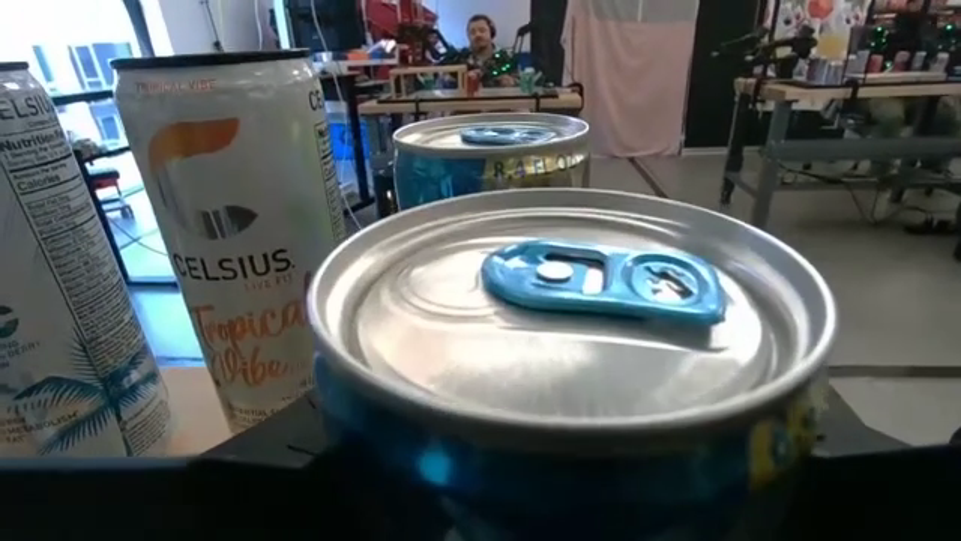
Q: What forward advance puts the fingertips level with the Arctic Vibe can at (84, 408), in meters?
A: 0.05 m
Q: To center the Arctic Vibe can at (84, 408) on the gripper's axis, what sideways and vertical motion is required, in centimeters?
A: 16 cm to the left, 5 cm down
